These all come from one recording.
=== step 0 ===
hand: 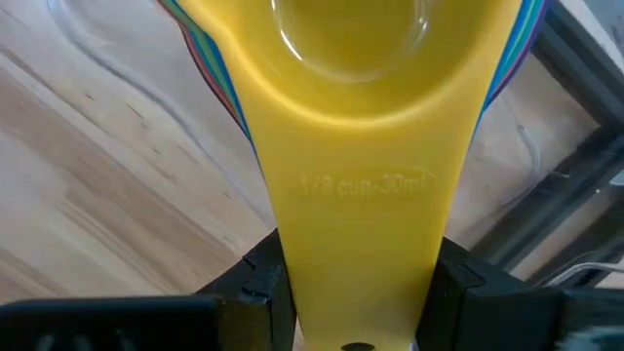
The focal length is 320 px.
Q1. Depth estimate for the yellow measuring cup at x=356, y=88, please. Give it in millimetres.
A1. 64

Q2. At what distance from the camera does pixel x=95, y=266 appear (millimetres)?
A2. 242

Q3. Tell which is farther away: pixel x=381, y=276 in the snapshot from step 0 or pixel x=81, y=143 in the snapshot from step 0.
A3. pixel x=81, y=143 in the snapshot from step 0

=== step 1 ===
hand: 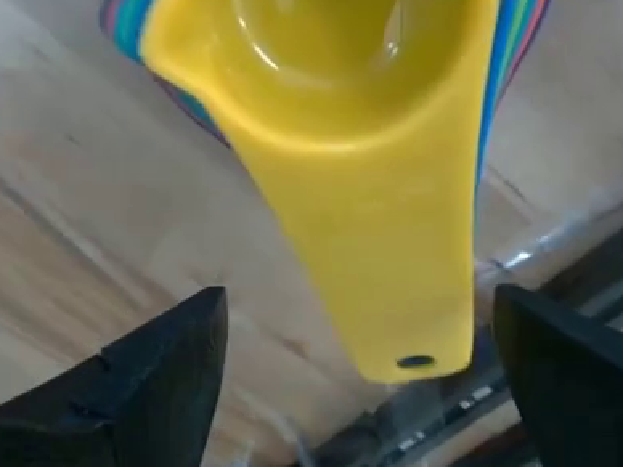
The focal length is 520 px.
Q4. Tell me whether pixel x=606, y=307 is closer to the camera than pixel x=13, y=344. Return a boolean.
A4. true

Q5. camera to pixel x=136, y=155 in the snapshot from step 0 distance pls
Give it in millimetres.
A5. 224

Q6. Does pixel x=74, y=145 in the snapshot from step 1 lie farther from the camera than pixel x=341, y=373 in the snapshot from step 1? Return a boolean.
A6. false

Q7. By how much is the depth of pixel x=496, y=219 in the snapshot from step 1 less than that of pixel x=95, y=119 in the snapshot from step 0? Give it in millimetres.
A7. 31

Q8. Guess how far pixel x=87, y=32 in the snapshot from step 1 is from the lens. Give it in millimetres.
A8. 161

